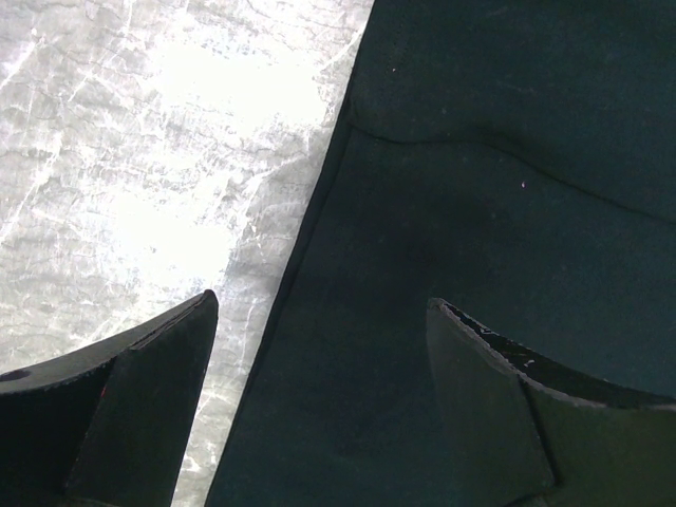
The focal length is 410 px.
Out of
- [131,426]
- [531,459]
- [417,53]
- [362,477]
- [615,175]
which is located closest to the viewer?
[531,459]

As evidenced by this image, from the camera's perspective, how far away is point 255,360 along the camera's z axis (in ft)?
0.75

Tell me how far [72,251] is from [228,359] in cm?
9.7

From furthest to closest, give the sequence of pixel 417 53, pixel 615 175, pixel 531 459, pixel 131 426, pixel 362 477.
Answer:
pixel 362 477
pixel 615 175
pixel 417 53
pixel 131 426
pixel 531 459

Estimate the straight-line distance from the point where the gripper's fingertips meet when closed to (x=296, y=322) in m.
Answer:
0.08

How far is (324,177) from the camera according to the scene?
20.7 centimetres

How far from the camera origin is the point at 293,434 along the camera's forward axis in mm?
243

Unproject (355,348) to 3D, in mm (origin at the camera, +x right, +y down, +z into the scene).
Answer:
(11, 51, 232)

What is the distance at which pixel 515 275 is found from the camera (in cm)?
22.7

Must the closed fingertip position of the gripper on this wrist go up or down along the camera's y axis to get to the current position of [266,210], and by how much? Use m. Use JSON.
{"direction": "up", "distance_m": 0.041}

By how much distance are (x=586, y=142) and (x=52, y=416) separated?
24.1cm

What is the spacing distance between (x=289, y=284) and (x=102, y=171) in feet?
0.35

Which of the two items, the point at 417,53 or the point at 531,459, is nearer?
the point at 531,459

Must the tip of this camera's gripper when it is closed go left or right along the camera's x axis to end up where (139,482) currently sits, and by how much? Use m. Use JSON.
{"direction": "left", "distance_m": 0.039}

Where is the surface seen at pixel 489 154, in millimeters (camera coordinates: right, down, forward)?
(78, -52, 209)

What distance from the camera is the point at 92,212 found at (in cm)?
20.2

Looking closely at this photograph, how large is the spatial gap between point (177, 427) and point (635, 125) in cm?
24.7

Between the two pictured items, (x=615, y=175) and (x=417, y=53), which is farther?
(x=615, y=175)

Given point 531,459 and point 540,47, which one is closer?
point 531,459

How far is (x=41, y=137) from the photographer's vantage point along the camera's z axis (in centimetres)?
19.1

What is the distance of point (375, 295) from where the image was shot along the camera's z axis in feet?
0.74

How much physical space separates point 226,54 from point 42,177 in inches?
4.17

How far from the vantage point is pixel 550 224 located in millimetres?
221

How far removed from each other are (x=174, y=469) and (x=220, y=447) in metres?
0.14

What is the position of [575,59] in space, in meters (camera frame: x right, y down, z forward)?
(0.116, -0.096, 0.199)

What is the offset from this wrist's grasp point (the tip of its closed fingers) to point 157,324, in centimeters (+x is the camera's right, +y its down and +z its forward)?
(-4.2, 0.1, -3.9)

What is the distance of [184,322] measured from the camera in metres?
0.12
